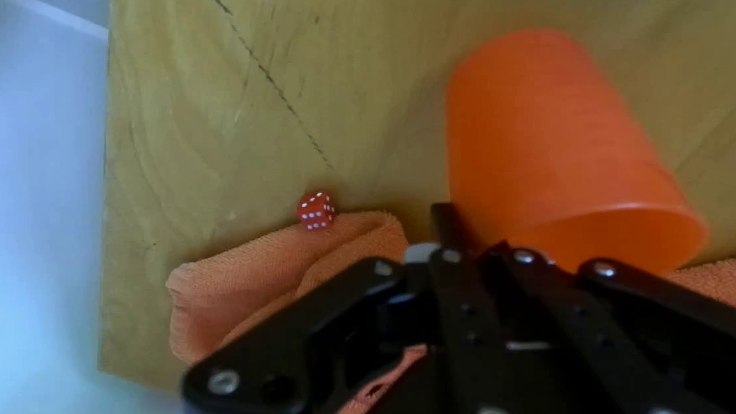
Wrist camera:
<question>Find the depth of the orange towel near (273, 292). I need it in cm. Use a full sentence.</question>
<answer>The camera sees the orange towel near (273, 292) at a depth of 29.1 cm.</answer>
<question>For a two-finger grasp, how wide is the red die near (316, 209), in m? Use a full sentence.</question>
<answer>The real width of the red die near (316, 209) is roughly 0.020 m.</answer>
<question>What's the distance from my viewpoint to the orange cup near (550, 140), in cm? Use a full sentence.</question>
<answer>The orange cup near (550, 140) lies at roughly 14.9 cm from the camera.</answer>
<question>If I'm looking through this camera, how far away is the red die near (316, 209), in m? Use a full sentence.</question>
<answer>The depth of the red die near (316, 209) is 0.251 m.</answer>
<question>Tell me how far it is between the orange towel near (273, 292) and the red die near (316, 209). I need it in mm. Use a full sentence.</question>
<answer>In the real scene, the orange towel near (273, 292) and the red die near (316, 209) are separated by 72 mm, point to point.</answer>
